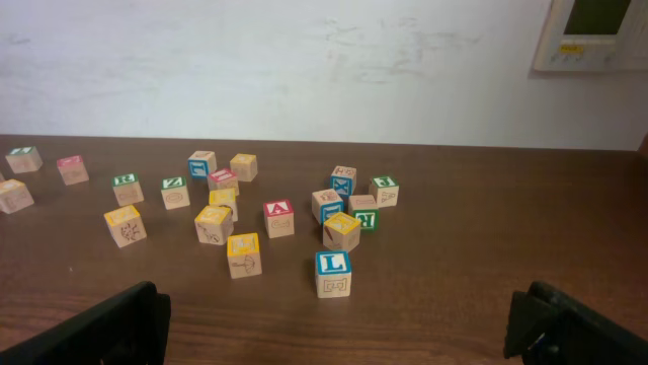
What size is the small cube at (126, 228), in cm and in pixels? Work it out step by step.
True size ≈ 4.1 cm
Opposite edges: (119, 209), (132, 243)
Size in the image = √((132 − 119)² + (243 − 209)²) = 36 px
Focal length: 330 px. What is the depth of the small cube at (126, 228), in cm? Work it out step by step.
Depth = focal length × true size / size in the image = 330 × 4.1 / 36 = 37.6 cm
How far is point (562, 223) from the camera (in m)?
0.414
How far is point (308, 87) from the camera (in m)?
0.581
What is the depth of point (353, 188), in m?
0.454
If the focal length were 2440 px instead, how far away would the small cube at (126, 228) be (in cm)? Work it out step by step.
Depth = focal length × true size / size in the image = 2440 × 4.1 / 36 = 277.9 cm
